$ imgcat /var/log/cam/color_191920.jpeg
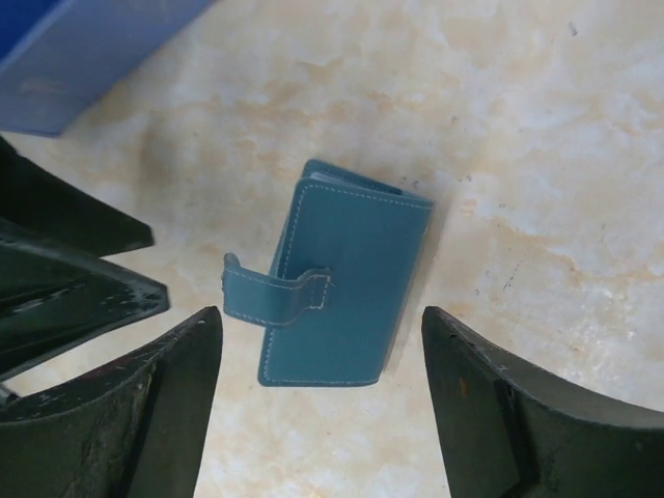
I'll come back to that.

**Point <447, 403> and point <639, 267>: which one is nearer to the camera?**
point <447, 403>

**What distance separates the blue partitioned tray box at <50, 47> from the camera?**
roughly 23.8 cm

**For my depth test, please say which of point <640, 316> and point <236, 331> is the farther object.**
point <236, 331>

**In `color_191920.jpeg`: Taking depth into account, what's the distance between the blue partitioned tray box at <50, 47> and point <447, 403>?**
roughly 26.3 cm

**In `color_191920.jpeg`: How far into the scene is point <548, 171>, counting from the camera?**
roughly 22.5 cm

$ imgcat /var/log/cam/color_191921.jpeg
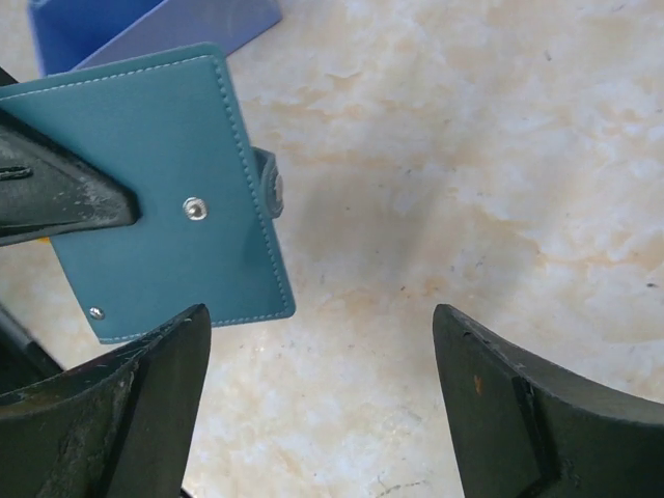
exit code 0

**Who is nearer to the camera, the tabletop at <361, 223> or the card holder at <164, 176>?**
the card holder

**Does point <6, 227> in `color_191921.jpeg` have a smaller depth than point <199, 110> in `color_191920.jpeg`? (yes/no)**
yes

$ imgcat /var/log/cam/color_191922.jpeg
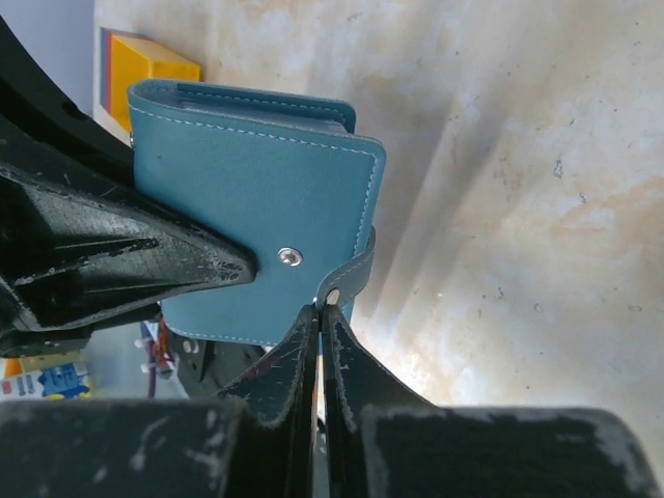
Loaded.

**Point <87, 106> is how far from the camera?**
roughly 56.6 cm

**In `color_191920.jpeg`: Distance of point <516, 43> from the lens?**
roughly 22.5 cm

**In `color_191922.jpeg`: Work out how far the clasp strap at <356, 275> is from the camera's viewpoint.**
roughly 15.3 cm

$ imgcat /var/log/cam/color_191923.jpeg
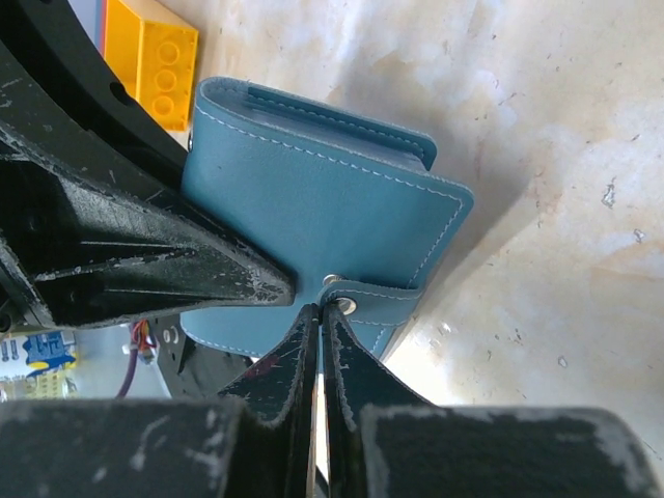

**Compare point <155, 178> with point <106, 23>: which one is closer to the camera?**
point <155, 178>

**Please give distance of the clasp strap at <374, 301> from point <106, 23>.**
roughly 31.0 cm

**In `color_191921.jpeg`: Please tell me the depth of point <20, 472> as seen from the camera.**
roughly 5.6 cm

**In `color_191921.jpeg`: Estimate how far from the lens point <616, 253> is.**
roughly 23.5 cm

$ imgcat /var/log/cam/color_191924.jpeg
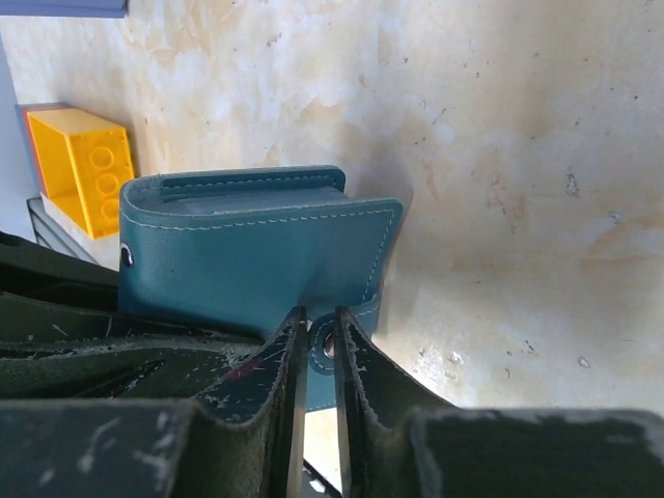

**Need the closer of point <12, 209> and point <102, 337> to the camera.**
point <102, 337>

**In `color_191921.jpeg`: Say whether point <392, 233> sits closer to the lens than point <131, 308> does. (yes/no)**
no

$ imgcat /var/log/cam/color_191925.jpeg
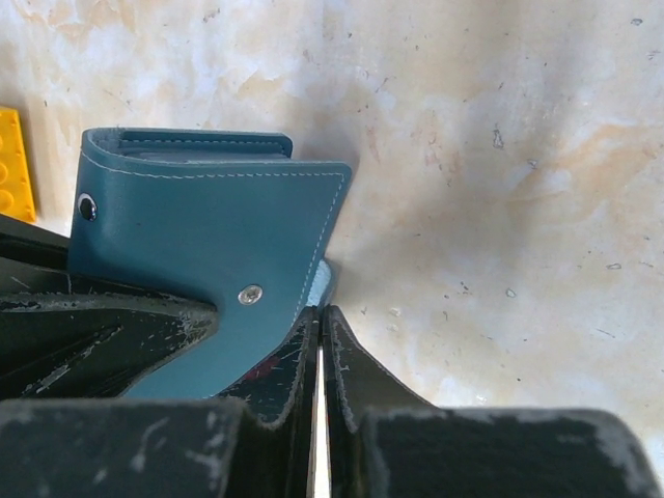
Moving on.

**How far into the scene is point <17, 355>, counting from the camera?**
roughly 10.3 cm

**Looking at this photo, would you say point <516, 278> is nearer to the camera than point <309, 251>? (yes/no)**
yes

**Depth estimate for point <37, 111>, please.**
roughly 23.9 cm

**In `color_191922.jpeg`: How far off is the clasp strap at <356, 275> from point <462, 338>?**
roughly 5.5 cm

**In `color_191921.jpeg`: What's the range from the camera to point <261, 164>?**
roughly 15.9 cm

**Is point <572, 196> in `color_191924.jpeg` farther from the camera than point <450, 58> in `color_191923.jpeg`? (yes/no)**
no

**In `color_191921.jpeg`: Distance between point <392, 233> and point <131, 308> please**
roughly 16.1 cm

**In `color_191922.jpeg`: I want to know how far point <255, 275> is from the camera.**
roughly 16.2 cm

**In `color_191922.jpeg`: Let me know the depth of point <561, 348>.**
roughly 14.7 cm

